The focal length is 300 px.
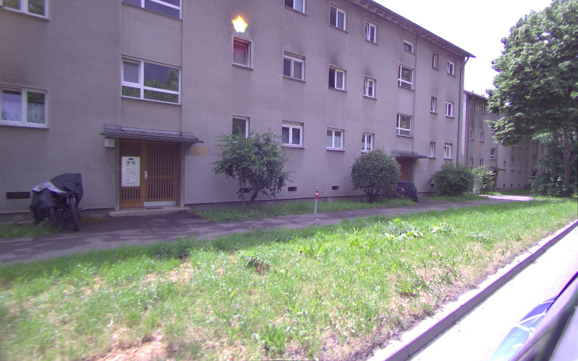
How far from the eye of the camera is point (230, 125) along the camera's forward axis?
43.4 feet

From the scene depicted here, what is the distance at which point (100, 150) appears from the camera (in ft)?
28.4

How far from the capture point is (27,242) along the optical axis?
554 centimetres

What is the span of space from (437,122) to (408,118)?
7.97 ft

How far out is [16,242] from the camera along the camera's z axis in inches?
217

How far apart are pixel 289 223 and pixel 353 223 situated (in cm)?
169

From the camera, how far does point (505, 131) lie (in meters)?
25.1

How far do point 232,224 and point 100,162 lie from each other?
447cm

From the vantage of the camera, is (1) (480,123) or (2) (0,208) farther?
(1) (480,123)

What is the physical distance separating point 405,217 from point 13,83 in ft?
35.6

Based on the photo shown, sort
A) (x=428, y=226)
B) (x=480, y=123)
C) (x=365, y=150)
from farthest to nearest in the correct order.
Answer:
1. (x=480, y=123)
2. (x=365, y=150)
3. (x=428, y=226)

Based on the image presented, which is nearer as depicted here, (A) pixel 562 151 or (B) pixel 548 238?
(B) pixel 548 238

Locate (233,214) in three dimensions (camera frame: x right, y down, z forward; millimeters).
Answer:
(-1488, 1038, 8568)

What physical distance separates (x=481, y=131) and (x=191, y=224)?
32.5 metres

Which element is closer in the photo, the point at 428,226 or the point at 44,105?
the point at 428,226

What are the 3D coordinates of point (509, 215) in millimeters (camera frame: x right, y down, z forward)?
(6835, 1138, 9103)

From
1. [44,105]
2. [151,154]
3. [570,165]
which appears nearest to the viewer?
[44,105]

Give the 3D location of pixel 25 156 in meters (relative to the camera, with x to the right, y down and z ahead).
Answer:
(-6.70, -0.51, 7.71)

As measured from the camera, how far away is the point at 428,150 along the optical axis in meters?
18.6

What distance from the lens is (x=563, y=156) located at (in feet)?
73.2

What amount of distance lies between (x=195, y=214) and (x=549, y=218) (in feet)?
35.7

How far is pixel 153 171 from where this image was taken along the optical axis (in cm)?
997

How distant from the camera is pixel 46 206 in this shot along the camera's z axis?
626 cm
